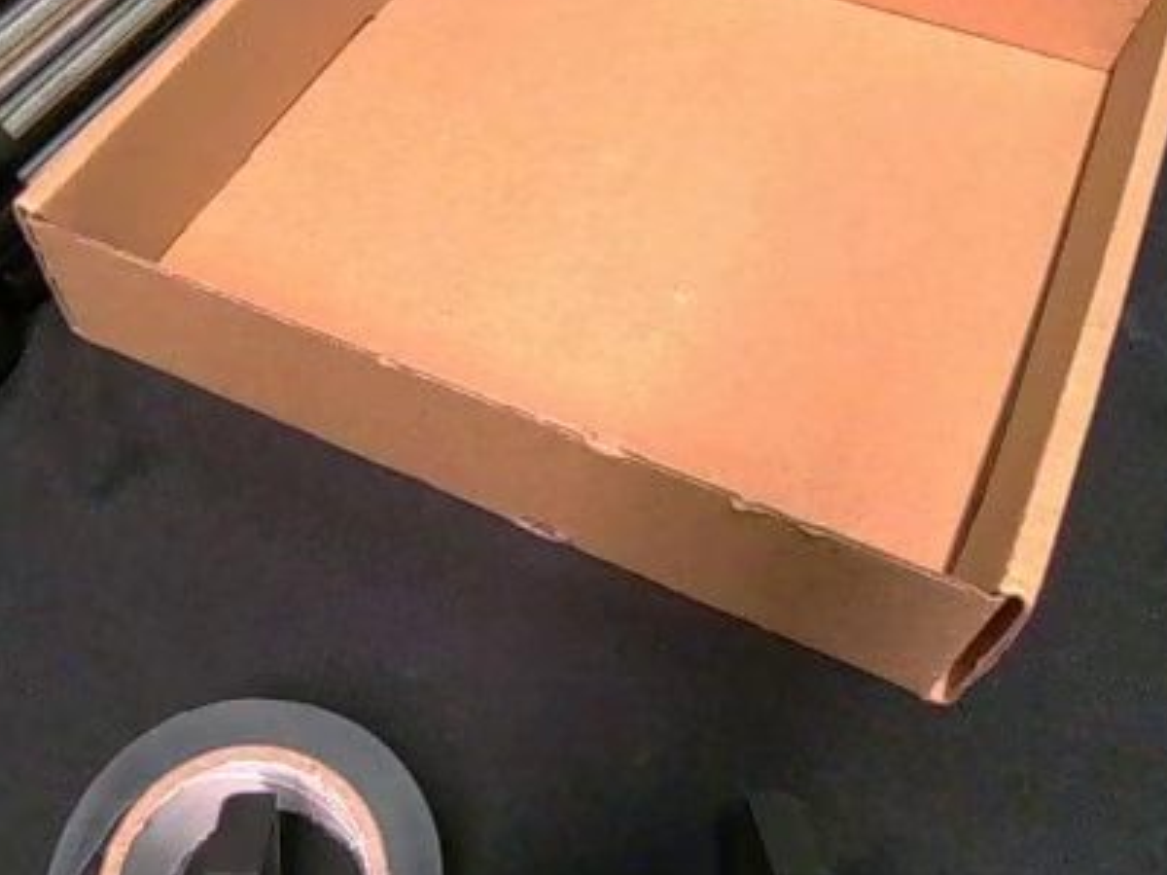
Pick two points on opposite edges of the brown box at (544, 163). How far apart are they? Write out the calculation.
Real size ~ 20.0 cm
Opposite edges: (165, 52), (1114, 331)
Size in the image = sqrt((1114 - 165)**2 + (331 - 52)**2) = 989 px
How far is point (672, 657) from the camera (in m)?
0.211
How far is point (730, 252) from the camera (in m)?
0.267
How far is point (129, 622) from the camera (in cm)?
21.9
